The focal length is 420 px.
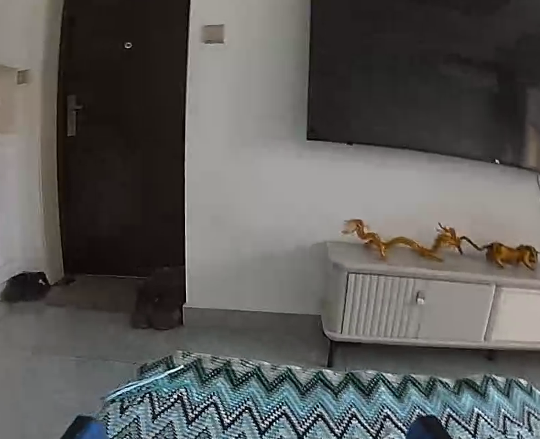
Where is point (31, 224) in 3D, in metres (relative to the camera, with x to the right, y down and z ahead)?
(-1.427, -0.023, 2.264)

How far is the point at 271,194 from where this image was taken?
5.599ft

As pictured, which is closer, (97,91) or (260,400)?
(260,400)

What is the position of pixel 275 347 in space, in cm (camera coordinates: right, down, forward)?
(2.4, 50.5, 161.2)

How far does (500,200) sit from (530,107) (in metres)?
0.445

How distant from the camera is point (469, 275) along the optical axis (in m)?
1.425

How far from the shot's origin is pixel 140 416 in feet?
1.425

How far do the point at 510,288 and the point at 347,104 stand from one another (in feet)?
3.067

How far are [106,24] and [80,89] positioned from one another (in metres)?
0.438

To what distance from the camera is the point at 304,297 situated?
174.8 centimetres

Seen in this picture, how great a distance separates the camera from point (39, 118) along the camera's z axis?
2208 millimetres

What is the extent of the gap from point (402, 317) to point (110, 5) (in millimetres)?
2351

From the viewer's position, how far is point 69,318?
6.060 ft

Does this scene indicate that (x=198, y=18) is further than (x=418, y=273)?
Yes

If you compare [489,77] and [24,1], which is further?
[24,1]

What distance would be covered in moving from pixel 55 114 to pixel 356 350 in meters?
2.183

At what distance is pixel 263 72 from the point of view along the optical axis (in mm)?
1648

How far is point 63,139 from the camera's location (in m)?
2.387

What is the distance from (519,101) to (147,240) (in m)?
2.084

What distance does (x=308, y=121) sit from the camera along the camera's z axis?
159.5cm

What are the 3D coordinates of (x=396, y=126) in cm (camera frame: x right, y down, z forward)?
(49.2, -38.0, 158.5)

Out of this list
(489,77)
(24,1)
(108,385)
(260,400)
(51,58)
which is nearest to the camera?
(260,400)

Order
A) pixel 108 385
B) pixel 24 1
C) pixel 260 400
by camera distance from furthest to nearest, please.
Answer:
pixel 24 1 → pixel 108 385 → pixel 260 400
